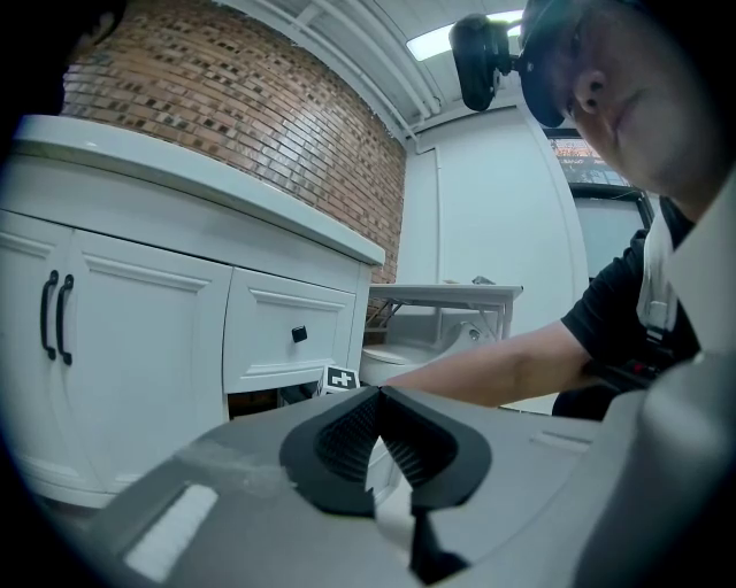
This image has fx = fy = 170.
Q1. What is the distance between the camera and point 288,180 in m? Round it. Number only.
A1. 0.75

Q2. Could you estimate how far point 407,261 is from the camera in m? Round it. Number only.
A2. 1.42

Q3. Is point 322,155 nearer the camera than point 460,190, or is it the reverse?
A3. point 322,155

